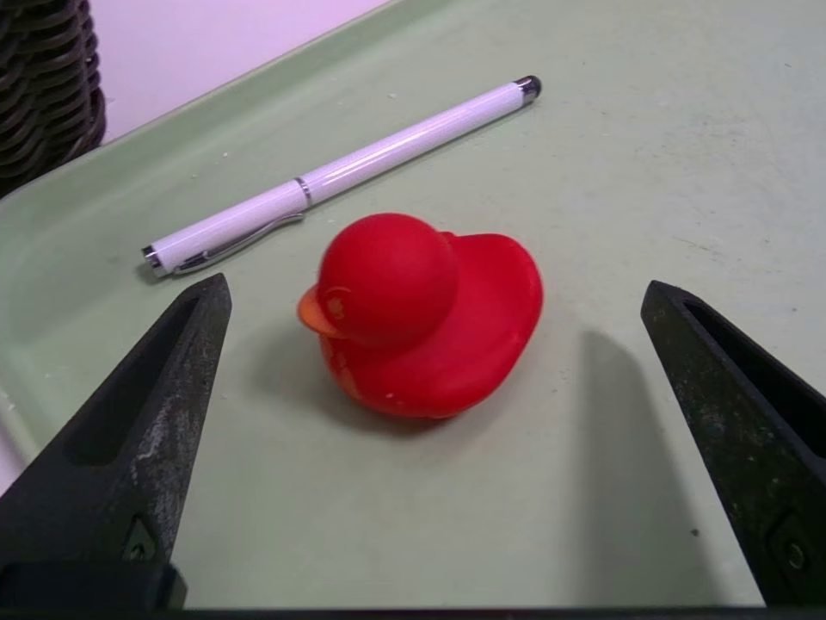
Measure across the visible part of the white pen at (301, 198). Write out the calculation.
Physical size ≈ 13.1 cm
Endpoints: (150, 267), (540, 90)
Apparent size = √((540 − 150)² + (267 − 90)²) = 428 px
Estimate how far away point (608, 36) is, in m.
0.196
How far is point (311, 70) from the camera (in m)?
0.178
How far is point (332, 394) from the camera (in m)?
0.142
